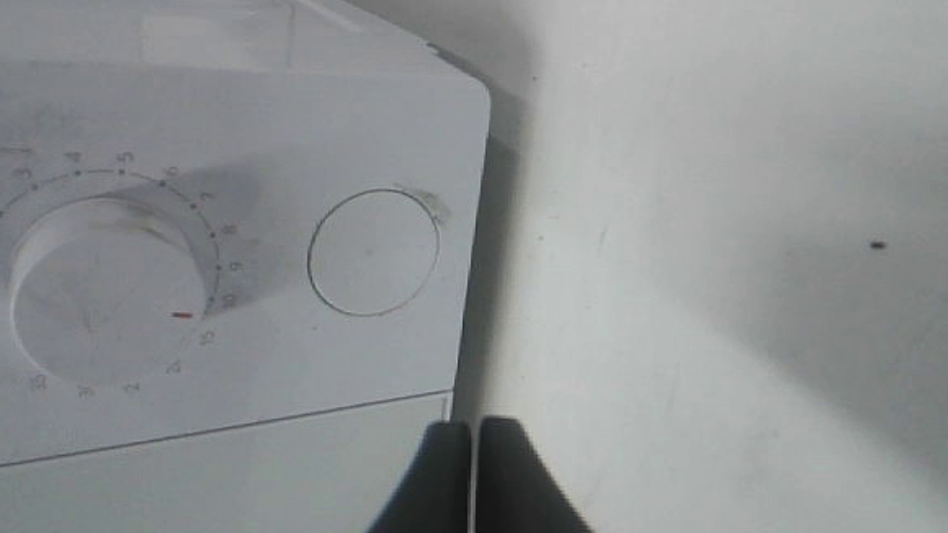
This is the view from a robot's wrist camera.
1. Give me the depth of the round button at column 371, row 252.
208 millimeters.
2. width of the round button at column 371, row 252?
34 millimeters.
